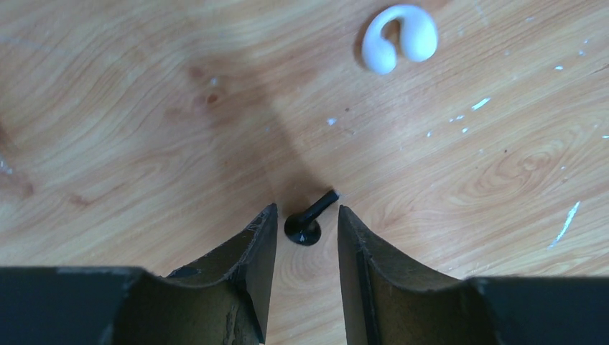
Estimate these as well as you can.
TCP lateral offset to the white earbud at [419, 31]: 4 cm to the right
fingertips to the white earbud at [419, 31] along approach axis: 3 cm
